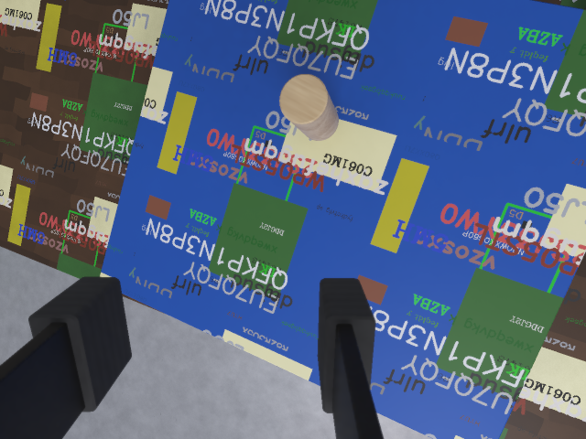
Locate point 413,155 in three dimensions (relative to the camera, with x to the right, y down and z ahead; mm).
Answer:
(63, -34, 173)

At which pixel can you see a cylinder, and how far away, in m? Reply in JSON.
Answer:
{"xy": [309, 107], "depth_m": 0.141}

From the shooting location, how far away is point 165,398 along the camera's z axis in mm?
1209

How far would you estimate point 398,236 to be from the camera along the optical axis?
0.582 feet

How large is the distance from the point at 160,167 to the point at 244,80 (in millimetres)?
75

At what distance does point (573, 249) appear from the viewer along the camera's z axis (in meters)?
0.16

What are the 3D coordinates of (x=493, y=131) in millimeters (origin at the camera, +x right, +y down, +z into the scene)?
(99, -44, 164)

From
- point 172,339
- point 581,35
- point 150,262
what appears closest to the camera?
point 581,35

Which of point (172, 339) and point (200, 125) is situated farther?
point (172, 339)

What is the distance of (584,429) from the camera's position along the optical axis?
0.792 feet

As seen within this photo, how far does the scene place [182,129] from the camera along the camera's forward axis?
205 millimetres

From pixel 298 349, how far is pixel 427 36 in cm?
18.4

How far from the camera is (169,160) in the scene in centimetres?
20.8

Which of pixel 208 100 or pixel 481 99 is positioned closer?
pixel 481 99

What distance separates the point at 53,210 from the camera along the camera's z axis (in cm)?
34.8

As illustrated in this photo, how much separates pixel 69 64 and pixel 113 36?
2.26 inches

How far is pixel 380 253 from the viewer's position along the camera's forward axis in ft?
0.59

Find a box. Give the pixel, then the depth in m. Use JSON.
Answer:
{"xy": [370, 201], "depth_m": 0.180}

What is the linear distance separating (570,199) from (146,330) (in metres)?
1.32
